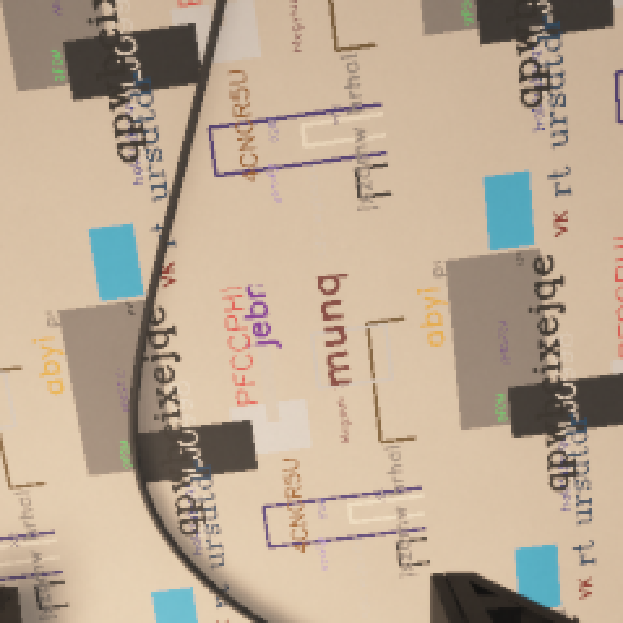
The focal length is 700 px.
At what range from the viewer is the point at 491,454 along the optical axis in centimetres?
28.2

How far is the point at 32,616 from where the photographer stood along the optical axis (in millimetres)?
286

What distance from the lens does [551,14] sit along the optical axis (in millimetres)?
257

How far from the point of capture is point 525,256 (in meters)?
0.270

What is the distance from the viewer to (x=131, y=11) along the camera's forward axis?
250 millimetres

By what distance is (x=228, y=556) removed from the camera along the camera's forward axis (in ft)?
0.934

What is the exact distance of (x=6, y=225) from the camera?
0.854 ft
